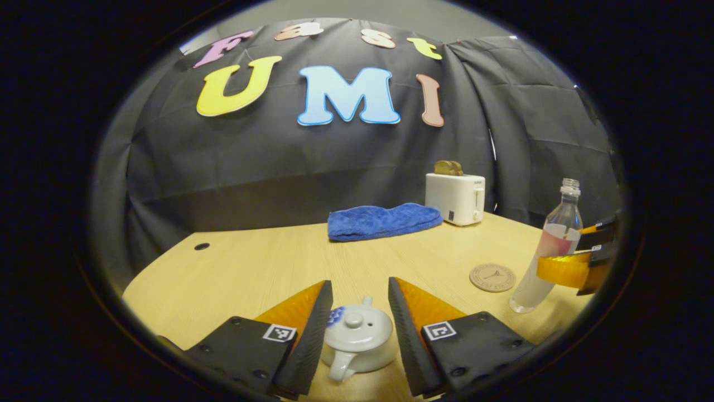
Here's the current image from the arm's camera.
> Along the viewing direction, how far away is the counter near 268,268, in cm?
approx. 33.5 cm
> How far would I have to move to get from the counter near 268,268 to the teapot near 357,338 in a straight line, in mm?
approx. 307 mm
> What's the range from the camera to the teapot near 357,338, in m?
approx. 0.099 m
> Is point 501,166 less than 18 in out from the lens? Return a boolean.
false
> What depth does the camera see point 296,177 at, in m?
approx. 0.563 m
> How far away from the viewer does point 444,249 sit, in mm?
approx. 380 mm
